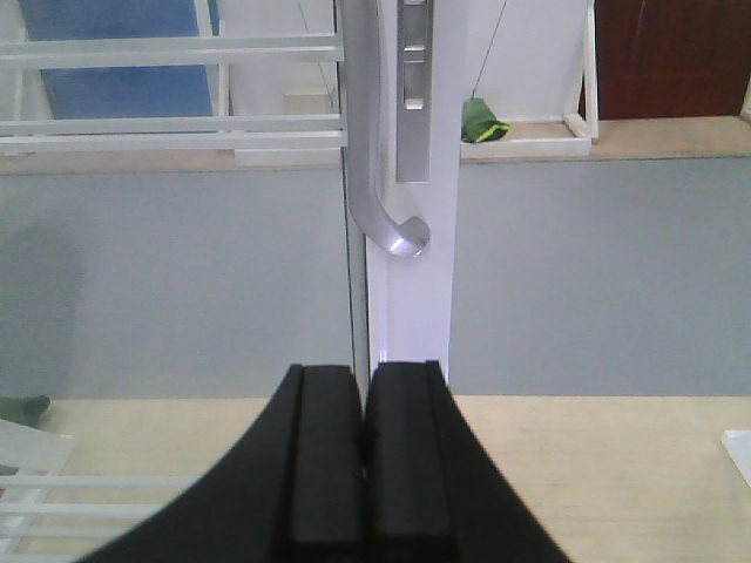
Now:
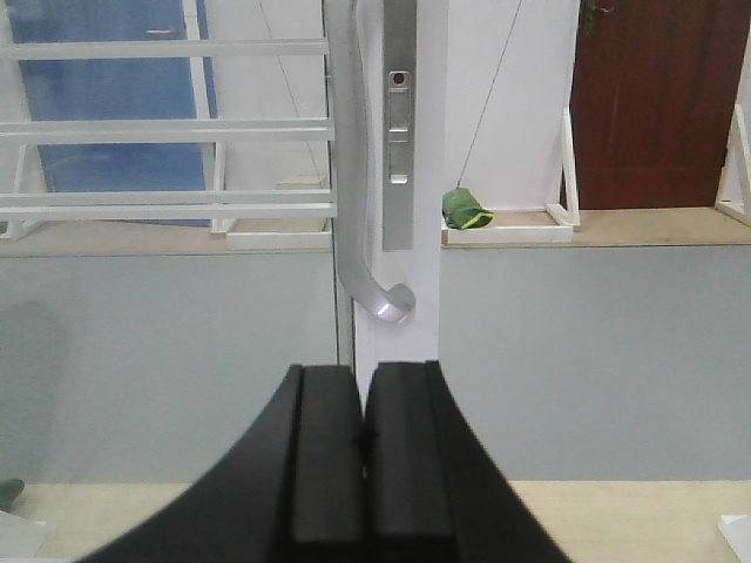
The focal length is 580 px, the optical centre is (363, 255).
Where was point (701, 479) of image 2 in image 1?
[704, 391]
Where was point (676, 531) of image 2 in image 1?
[676, 441]
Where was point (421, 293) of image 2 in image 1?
[437, 226]
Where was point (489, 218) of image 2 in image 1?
[505, 131]
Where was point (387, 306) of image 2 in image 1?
[400, 241]
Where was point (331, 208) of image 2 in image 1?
[341, 136]
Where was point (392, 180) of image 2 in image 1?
[407, 105]
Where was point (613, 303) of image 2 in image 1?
[627, 218]
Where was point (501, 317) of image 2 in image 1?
[513, 233]
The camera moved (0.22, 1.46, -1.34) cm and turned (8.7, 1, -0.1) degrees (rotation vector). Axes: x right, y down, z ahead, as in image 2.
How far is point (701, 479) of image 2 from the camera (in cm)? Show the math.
Same point in image 1: (704, 391)
Lens distortion: small
With the camera's turn undone = (704, 391) rotated by (-8.7, -1, 0.1) degrees = (706, 487)
Disparity in y = 487 - 479 = 8 px, too small to triangulate
Depth ~ 133.8 cm
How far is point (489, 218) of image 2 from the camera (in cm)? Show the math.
Same point in image 1: (505, 131)
Lens distortion: small
With the camera's turn undone = (505, 131) rotated by (-8.7, -1, 0.1) degrees = (492, 221)
Disparity in x = 492 - 489 = 3 px, too small to triangulate
Depth ~ 277.6 cm
